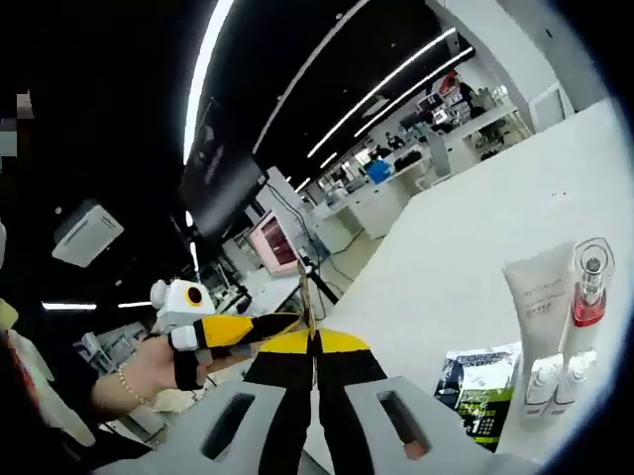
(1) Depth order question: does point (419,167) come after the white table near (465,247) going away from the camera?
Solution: Yes.
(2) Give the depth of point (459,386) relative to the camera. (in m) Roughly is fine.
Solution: 0.17 metres.
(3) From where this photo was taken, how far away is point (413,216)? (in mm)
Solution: 837 millimetres.
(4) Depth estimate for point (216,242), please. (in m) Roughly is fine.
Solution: 0.89 metres.
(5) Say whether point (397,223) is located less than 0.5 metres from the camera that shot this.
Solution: No.
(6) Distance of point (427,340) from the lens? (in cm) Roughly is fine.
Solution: 29 centimetres.
